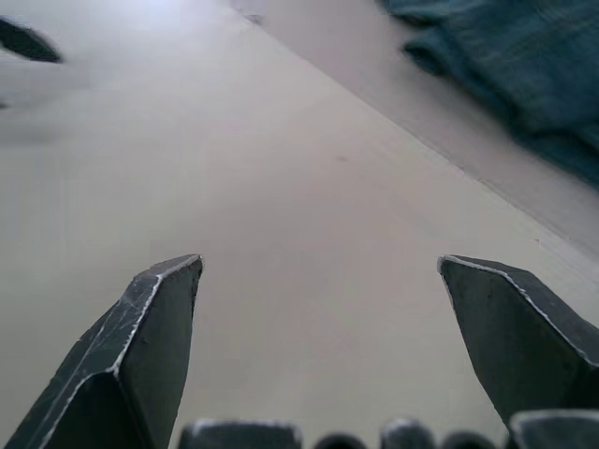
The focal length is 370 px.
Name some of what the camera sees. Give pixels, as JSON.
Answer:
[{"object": "pale beige bench", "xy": [280, 186]}]

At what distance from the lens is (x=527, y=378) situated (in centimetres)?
6.8

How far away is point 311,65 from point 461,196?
0.636ft

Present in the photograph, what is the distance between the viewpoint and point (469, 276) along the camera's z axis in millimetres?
90

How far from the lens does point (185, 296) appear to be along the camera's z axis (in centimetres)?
9.0

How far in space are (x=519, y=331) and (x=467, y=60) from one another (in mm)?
325

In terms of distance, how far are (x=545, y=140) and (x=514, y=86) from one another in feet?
0.164

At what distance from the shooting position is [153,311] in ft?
0.225

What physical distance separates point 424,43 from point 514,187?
17.1 cm

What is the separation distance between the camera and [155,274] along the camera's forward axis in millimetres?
78

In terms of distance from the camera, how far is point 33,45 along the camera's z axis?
0.280 m

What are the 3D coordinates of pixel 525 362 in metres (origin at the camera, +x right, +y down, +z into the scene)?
(0.043, 0.027, 0.068)

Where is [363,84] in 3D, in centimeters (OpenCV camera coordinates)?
(5.8, -12.5, 33.6)

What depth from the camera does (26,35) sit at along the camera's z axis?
0.898 feet

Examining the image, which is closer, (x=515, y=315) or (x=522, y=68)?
(x=515, y=315)

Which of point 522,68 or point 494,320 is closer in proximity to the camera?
point 494,320

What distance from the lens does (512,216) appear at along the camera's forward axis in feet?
0.815

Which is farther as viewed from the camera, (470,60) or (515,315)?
(470,60)
